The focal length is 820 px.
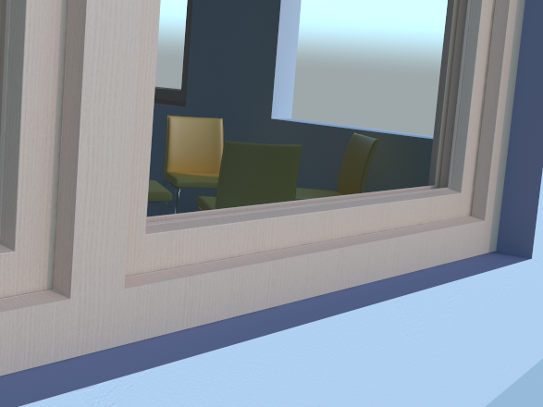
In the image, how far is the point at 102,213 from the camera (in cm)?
82

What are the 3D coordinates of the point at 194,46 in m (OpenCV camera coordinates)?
(-0.51, -1.05, 5.44)

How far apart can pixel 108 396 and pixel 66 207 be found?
0.61 ft

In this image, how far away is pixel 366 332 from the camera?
1.12 m

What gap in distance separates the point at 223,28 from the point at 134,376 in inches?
183

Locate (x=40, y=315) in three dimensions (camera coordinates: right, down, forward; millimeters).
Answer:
(-223, 109, 782)

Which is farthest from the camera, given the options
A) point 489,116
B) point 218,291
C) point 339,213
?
point 489,116

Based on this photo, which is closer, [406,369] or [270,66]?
[406,369]

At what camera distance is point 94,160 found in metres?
0.80

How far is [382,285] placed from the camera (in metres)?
1.23

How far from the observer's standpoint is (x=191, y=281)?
94 centimetres

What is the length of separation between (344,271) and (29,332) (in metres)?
0.53

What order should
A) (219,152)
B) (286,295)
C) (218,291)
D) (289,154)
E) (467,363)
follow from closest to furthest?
(218,291) → (286,295) → (467,363) → (289,154) → (219,152)

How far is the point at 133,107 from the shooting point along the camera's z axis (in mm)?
827

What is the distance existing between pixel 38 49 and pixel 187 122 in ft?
13.6

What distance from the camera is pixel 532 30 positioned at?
149cm

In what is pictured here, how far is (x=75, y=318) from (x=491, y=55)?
95cm

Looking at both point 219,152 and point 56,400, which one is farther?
point 219,152

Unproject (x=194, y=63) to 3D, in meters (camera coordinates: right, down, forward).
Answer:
(-0.51, -0.94, 5.45)

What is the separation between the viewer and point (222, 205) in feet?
11.8

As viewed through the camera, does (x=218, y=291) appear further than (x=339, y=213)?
No

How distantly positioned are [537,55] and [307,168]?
11.3ft

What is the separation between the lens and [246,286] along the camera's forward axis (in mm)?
1017
